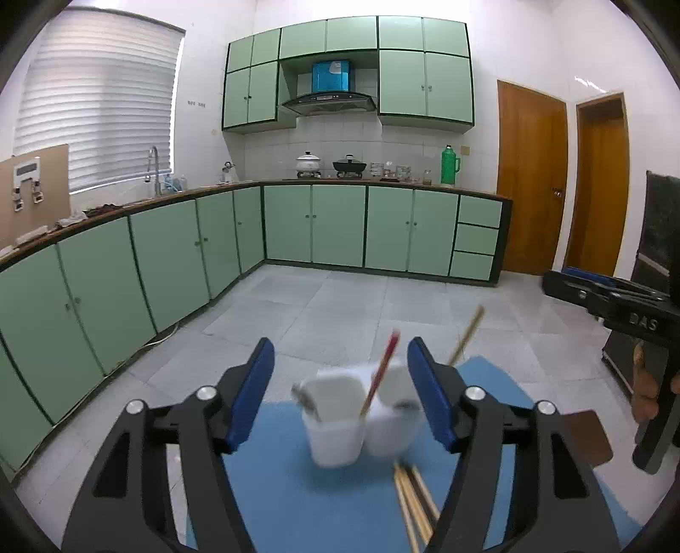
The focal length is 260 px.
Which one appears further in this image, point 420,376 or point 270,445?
point 270,445

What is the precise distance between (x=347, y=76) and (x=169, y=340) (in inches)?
96.67

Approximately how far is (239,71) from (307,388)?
2.83 m

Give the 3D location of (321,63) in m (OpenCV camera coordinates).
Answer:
(-0.178, -1.972, 1.786)

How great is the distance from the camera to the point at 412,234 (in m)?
2.00

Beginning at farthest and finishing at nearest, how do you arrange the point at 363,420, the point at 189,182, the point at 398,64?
the point at 189,182
the point at 398,64
the point at 363,420

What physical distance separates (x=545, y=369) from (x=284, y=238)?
7.295 feet

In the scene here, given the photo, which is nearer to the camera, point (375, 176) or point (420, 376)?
point (420, 376)

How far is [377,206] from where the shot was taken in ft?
6.52

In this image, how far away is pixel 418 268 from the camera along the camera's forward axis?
2102 millimetres

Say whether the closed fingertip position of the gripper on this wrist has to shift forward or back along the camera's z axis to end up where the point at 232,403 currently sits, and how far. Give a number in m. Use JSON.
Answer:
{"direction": "back", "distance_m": 0.053}

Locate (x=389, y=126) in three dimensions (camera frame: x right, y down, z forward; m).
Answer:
(0.457, -1.461, 2.179)

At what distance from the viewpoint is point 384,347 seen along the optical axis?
1.32 meters

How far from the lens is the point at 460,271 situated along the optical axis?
2014mm

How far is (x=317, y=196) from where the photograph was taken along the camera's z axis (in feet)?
6.82

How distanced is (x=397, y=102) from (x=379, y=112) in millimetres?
165

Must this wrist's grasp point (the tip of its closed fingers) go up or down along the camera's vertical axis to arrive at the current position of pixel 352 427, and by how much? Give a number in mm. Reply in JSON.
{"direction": "down", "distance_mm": 112}

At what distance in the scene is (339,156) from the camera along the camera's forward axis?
240.3 centimetres

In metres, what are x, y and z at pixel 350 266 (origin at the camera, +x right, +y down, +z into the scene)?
(0.077, -0.106, 2.249)

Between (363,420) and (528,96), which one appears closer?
(363,420)

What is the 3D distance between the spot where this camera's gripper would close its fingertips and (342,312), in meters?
1.52

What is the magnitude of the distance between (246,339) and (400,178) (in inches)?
64.40

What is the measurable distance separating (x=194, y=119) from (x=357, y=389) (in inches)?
97.35

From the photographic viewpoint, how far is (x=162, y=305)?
1218 mm

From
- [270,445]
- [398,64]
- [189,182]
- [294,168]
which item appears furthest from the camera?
[294,168]

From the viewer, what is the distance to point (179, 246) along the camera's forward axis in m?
1.30

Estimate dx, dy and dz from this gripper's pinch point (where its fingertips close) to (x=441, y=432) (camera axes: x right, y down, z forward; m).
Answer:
(0.035, 0.019, -0.055)
